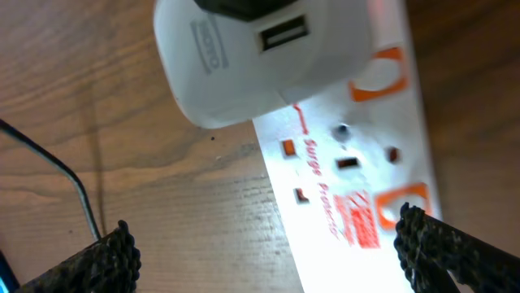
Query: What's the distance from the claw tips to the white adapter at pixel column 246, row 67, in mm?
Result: ~60 mm
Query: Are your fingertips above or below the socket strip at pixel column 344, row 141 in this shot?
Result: below
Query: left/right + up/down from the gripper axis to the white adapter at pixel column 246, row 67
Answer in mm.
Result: 3 mm to the left / 60 mm up
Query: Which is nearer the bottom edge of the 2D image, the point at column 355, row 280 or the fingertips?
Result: the point at column 355, row 280
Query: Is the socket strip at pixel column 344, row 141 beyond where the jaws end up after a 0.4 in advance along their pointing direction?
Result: yes
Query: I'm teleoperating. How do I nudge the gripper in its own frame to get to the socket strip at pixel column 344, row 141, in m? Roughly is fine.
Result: 0.03 m to the right / 0.03 m up / 0.02 m forward
